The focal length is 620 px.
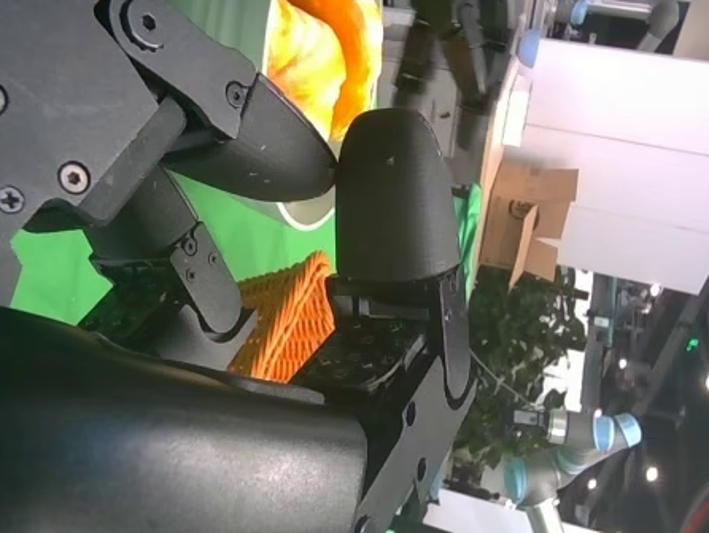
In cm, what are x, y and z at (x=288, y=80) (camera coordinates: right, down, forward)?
(-3.6, -10.3, 34.5)

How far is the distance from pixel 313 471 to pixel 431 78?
38.8cm

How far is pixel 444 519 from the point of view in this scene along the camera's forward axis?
1.93m

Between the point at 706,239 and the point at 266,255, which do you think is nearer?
the point at 266,255

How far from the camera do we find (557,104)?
2.38m

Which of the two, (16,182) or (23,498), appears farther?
(16,182)

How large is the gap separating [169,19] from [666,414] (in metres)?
5.69

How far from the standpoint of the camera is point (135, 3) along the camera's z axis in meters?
0.10

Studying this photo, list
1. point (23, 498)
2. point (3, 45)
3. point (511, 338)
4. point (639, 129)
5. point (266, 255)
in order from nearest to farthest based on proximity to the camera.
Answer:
point (23, 498)
point (3, 45)
point (266, 255)
point (639, 129)
point (511, 338)

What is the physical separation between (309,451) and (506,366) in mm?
4812

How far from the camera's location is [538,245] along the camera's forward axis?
8.461ft

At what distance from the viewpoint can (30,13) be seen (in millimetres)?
91

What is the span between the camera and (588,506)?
4895 millimetres

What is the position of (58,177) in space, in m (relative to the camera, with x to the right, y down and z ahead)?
(-0.044, -0.013, 0.094)

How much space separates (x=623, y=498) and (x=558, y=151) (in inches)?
144.58

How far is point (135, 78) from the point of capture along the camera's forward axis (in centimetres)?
10.5

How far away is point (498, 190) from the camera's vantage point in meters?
2.46

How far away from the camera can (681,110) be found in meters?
2.28

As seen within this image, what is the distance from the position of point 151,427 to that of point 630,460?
5633mm

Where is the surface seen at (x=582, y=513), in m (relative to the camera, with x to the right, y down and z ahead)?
(1.851, 2.001, 4.873)

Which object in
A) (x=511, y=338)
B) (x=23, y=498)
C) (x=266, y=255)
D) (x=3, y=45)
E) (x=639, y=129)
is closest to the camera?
(x=23, y=498)

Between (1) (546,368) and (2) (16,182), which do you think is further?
(1) (546,368)

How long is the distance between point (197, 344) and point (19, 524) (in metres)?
0.10
